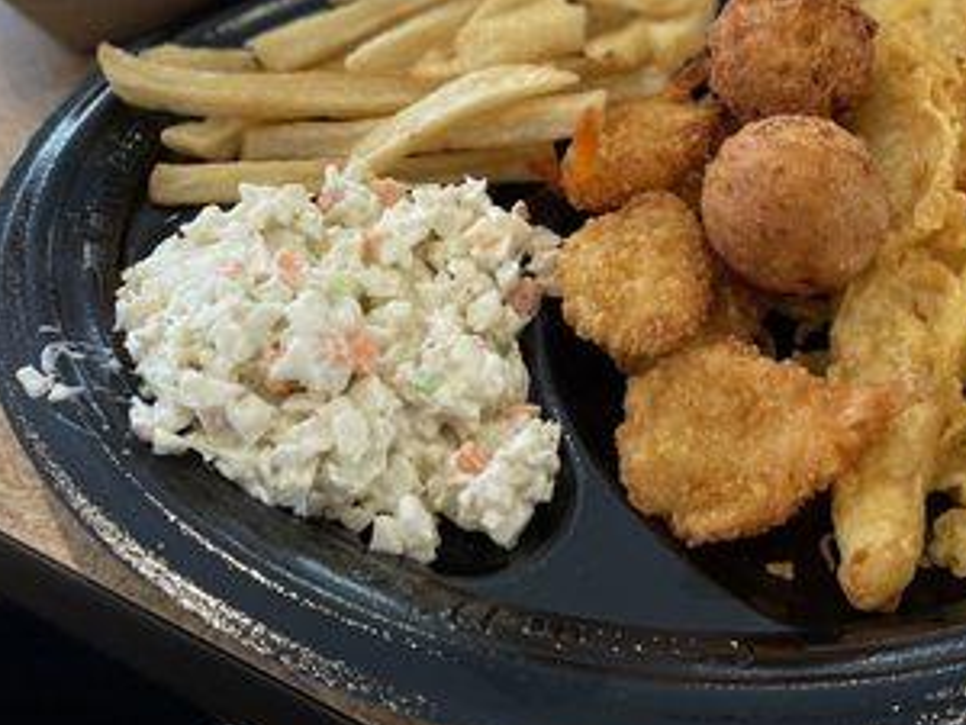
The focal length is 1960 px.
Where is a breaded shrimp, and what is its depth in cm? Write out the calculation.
Pixel: (738, 439)
Edges: (619, 459), (890, 414)
Apparent span = √((890 - 619)² + (459 - 414)²) = 275 px
True span ≈ 5.4 cm
Distance = focal length · true span / apparent span = 1960 · 5.4 / 275 = 38.5 cm
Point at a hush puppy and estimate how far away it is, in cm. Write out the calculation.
Pixel: (793, 204)
Edges: (713, 162), (877, 246)
Apparent span = √((877 - 713)² + (246 - 162)²) = 184 px
True span ≈ 3.8 cm
Distance = focal length · true span / apparent span = 1960 · 3.8 / 184 = 40.5 cm
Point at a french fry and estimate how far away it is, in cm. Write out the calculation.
Pixel: (313, 172)
Edges: (149, 185), (555, 162)
Apparent span = √((555 - 149)² + (185 - 162)²) = 407 px
True span ≈ 9.2 cm
Distance = focal length · true span / apparent span = 1960 · 9.2 / 407 = 44.3 cm
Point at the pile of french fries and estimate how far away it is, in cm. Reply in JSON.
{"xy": [436, 56], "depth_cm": 46.6}
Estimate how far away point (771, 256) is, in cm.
40.2
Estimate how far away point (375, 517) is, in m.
0.381
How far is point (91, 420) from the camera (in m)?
0.387
